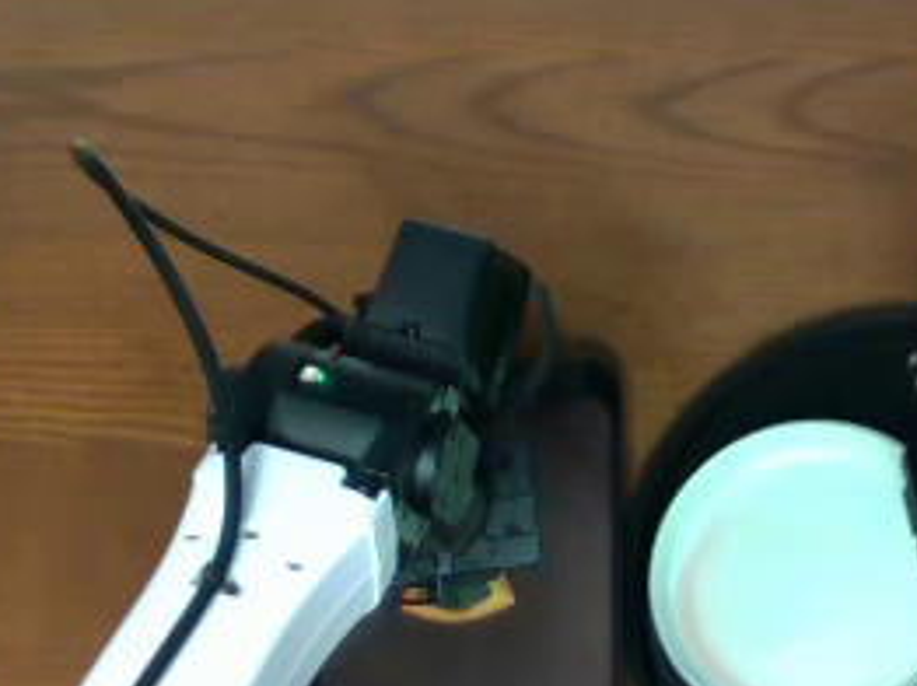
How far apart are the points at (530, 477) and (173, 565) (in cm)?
24.9
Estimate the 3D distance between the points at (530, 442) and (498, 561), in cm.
5.7
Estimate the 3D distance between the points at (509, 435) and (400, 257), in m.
0.135
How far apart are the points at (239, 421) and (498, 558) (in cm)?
20.4
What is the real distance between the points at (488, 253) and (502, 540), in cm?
15.2
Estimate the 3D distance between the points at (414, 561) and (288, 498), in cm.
20.8
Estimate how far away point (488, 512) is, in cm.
73.2
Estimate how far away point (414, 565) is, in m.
0.732
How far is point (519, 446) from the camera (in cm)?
73.7
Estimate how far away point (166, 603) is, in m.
0.496
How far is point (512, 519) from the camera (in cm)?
73.4
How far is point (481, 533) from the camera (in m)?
0.733
